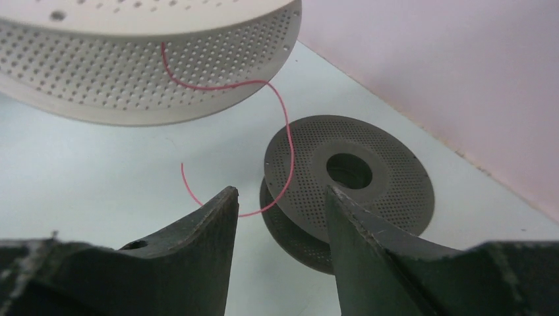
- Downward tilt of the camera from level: 46 degrees
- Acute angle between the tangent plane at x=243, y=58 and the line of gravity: 23 degrees
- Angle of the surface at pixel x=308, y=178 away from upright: 89 degrees
